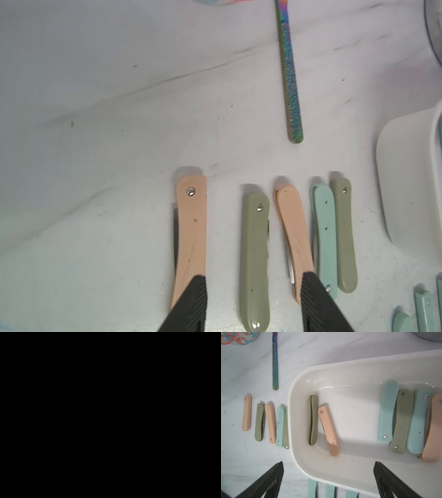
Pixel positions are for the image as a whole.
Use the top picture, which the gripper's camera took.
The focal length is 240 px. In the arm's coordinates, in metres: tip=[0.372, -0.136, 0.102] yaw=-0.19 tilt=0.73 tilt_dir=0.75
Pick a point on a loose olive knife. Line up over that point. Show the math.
Loose olive knife: at (255, 228)
Going straight down, the gripper lands at: (245, 283)
Gap right in the picture ≈ 0.050 m
Gap up in the picture ≈ 0.000 m
Picture right, in the arm's axes = (cos(yaw), sin(yaw)) = (cos(-0.19), sin(-0.19)) = (0.982, -0.189)
Picture up, in the arm's axes = (-sin(yaw), cos(yaw)) = (0.189, 0.982)
Move = gap right × picture right + gap up × picture up = 0.050 × (0.982, -0.189) + 0.000 × (0.189, 0.982) = (0.049, -0.009) m
Goal = tip + move = (0.372, -0.136) + (0.049, -0.009) = (0.421, -0.145) m
Distance to move = √(0.049² + (-0.009)²) = 0.050 m
Already lined up (within 0.02 m)? 0.050 ≥ 0.02, so no
